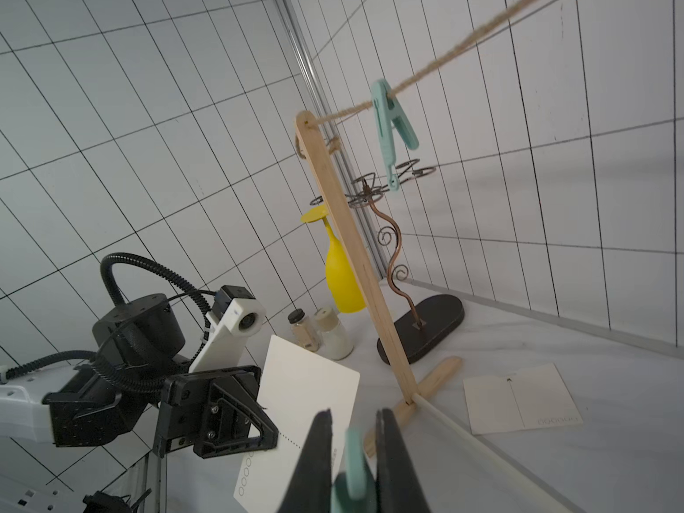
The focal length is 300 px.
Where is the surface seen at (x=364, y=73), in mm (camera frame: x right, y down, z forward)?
(52, -382, 667)

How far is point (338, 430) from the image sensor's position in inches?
9.35

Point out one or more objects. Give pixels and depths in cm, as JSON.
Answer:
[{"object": "teal clothespin", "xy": [352, 456], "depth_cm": 7.6}]

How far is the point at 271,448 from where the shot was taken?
266mm

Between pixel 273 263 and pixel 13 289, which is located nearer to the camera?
pixel 13 289

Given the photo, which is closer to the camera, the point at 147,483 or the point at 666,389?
the point at 666,389

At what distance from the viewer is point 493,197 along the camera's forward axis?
1.799 ft

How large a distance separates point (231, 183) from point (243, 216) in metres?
0.078

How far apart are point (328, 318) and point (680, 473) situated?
53.9 centimetres

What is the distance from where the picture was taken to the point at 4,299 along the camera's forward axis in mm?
566

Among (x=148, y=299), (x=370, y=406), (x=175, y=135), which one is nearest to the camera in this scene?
(x=148, y=299)

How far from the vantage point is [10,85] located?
1.801 feet

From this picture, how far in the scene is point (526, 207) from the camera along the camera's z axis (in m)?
0.506

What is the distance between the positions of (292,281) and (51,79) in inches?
24.10

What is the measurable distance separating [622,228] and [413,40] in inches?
17.29

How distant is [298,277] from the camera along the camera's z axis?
2.816 feet

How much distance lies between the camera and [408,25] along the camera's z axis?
52.5 cm

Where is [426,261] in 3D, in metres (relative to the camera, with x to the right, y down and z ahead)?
(0.236, 0.014, 0.815)
